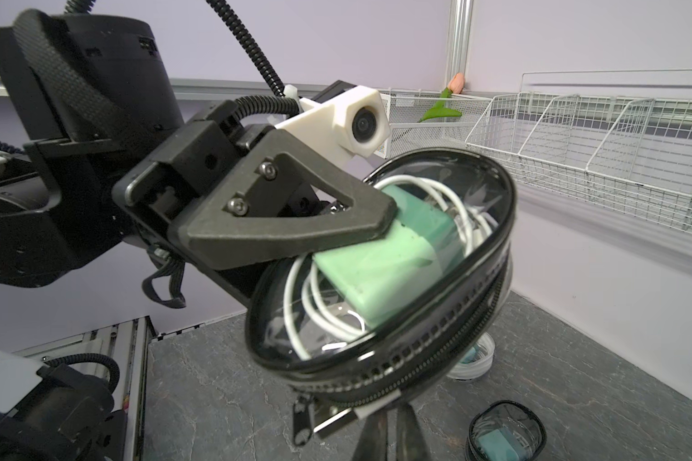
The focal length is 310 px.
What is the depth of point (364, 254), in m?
0.105
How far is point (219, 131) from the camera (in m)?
0.128
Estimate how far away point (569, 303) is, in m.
0.633
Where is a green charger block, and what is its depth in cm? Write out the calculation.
Location: (381, 273)
Edge pixels: (342, 295), (439, 209)
Size in the image = √((439 − 342)² + (295 − 209)²) = 130 px
Physical size ≈ 4.4 cm
Distance = focal length × physical size / size in the image = 310 × 4.4 / 130 = 10.5 cm
